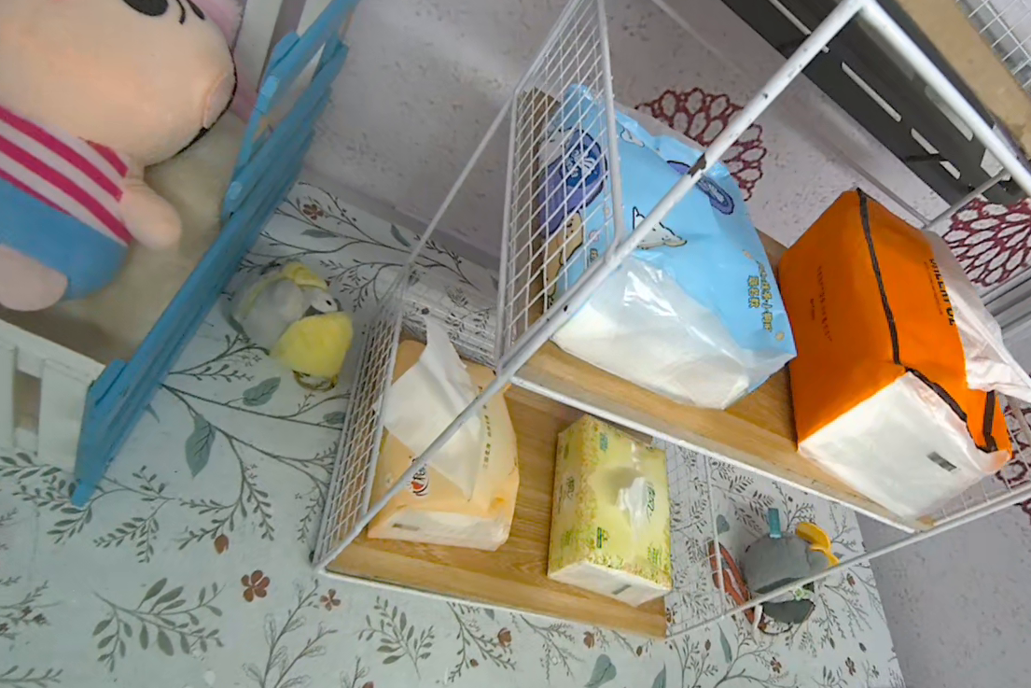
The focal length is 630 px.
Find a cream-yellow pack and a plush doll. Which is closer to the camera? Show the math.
Cream-yellow pack: pixel (611, 483), depth ≈ 50.6 cm
Plush doll: pixel (101, 63), depth ≈ 29.2 cm
Comparison: 29.2 < 50.6
Answer: plush doll
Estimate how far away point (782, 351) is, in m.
0.268
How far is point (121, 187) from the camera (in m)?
0.316
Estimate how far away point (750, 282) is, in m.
0.286
